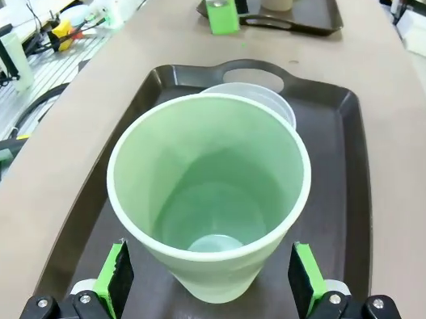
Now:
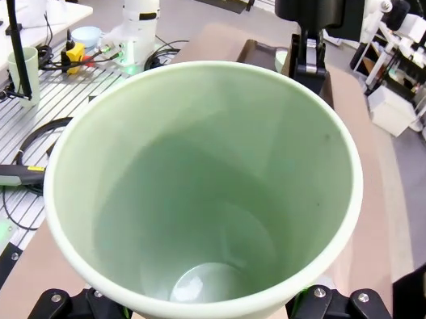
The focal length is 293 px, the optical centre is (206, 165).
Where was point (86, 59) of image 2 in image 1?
[73, 31]
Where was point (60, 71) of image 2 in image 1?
[52, 51]
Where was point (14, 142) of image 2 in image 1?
[10, 123]
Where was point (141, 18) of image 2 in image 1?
out of view
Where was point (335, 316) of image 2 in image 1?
on the gripper
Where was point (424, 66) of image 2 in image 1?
out of view
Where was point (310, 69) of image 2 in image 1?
out of view
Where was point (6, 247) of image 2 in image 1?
hidden
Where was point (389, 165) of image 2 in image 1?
out of view
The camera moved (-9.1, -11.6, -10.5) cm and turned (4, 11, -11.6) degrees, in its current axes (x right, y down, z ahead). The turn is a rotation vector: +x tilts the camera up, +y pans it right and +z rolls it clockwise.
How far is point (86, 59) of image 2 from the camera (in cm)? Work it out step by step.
Same point in image 1: (73, 31)
Lens distortion: too large to triangulate
Depth ≈ 82.7 cm
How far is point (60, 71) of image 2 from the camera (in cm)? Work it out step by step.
Same point in image 1: (52, 51)
Lens distortion: too large to triangulate
Depth ≈ 84.1 cm
